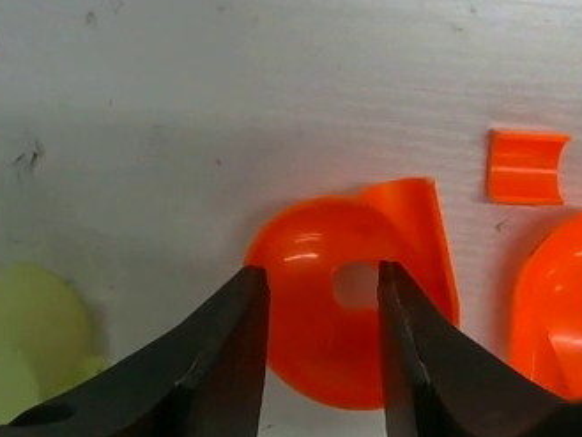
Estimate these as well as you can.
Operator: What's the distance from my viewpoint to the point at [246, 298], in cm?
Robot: It's about 12.3 cm away.
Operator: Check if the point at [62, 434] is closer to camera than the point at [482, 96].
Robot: Yes.
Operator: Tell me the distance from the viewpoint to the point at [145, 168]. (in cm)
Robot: 16.3 cm from the camera.
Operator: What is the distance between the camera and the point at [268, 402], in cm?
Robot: Its depth is about 17.4 cm.
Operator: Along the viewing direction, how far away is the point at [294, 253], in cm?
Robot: Approximately 16.0 cm.
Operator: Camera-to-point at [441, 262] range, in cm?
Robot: Maybe 15.9 cm.
